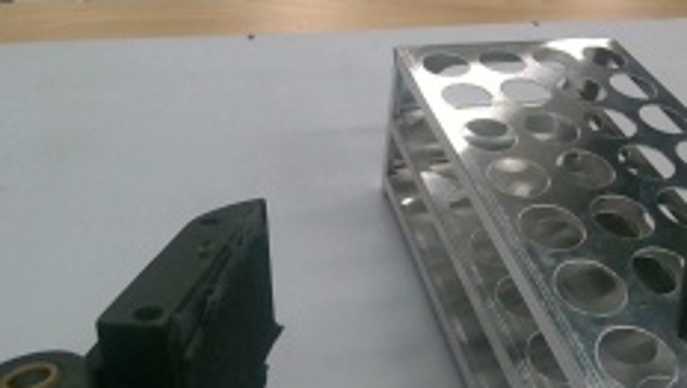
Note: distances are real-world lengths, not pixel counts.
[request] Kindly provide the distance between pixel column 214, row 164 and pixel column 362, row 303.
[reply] Around 10.9 centimetres.
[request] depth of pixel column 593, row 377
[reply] Around 14.0 centimetres.
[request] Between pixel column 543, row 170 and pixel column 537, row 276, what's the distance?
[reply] Around 4.8 centimetres.
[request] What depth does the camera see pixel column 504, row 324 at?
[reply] Around 18.7 centimetres.
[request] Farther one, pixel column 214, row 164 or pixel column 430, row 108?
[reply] Pixel column 214, row 164.
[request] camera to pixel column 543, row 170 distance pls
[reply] Around 19.9 centimetres.
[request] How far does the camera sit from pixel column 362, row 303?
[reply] Around 24.9 centimetres.
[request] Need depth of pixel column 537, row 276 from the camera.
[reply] Around 16.4 centimetres.
